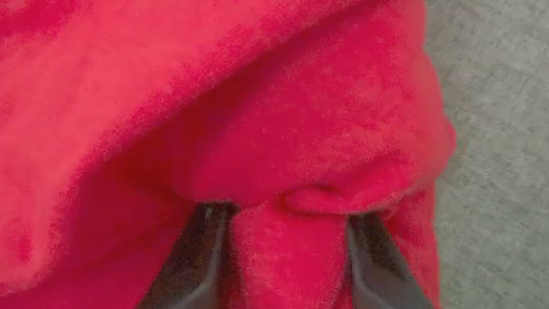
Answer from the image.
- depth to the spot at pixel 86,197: 85 mm
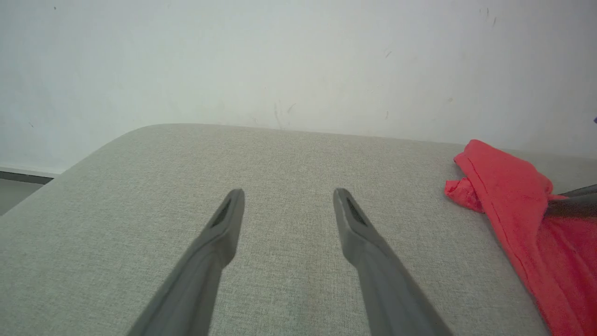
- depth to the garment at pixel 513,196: 212 mm
